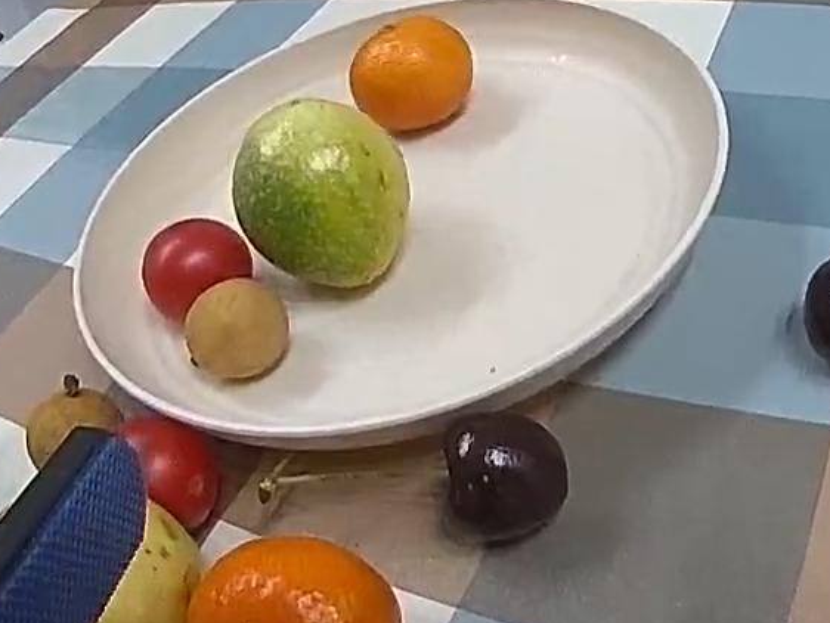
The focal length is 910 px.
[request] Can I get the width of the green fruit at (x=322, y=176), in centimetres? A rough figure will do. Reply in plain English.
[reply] Edge to edge, the green fruit at (x=322, y=176) spans 5 centimetres.
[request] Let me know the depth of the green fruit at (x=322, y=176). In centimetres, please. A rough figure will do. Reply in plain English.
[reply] Relative to the camera, the green fruit at (x=322, y=176) sits at a depth of 24 centimetres.
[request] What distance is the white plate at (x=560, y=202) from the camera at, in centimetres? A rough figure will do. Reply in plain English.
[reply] The white plate at (x=560, y=202) sits 27 centimetres from the camera.
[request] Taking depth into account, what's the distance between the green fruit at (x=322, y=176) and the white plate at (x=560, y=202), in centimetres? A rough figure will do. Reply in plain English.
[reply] The white plate at (x=560, y=202) lies at a distance from the green fruit at (x=322, y=176) of about 7 centimetres.
